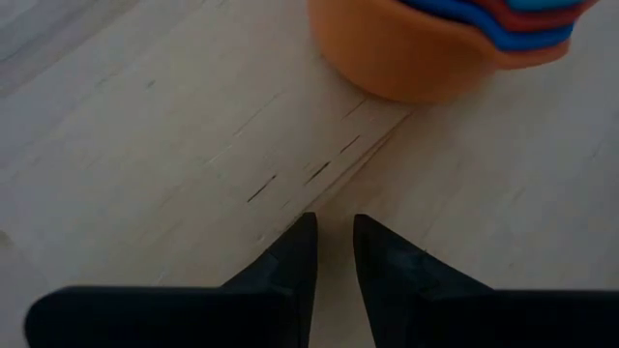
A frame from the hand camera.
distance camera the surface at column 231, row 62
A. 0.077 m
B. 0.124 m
B
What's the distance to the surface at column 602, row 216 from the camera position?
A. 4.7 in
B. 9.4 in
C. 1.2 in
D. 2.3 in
A
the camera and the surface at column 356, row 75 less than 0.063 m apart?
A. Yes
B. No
B
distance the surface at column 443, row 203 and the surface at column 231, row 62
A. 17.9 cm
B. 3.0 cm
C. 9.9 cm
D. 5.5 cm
C
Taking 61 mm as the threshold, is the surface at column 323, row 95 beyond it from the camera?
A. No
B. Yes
B
